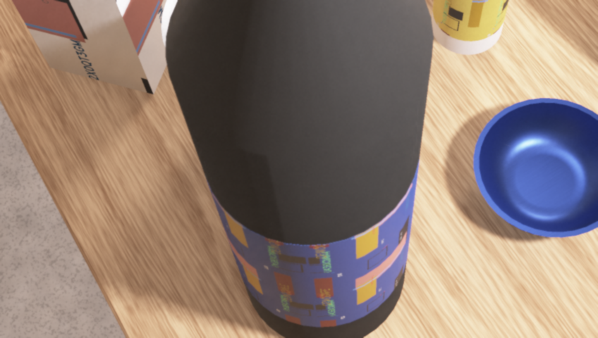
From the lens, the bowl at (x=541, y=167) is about 53.7 cm away.
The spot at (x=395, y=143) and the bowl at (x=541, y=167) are 24.6 cm apart.
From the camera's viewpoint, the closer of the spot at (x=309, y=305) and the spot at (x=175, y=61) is the spot at (x=175, y=61).
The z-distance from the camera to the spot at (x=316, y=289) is 41.4 cm.
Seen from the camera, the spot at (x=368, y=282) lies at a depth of 42.6 cm.
